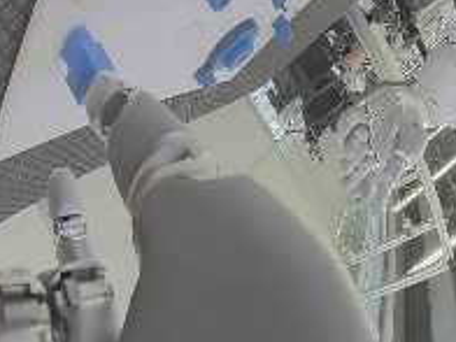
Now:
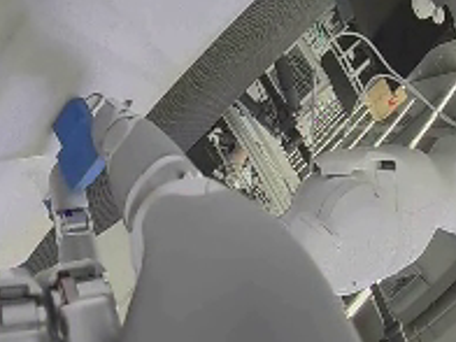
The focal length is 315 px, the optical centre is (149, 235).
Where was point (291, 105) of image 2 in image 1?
[412, 5]
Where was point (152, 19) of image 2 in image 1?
out of view
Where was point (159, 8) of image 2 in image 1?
out of view
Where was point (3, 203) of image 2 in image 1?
[264, 14]
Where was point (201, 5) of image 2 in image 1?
out of view
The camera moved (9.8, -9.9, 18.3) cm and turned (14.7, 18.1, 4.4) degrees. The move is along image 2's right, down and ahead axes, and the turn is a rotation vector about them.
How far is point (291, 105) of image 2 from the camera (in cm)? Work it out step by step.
Same point in image 1: (412, 5)
Lens distortion: too large to triangulate
Estimated depth ≈ 69.8 cm
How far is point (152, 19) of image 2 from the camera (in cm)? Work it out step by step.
Same point in image 1: out of view, so can't triangulate
Estimated depth ≈ 13.4 cm
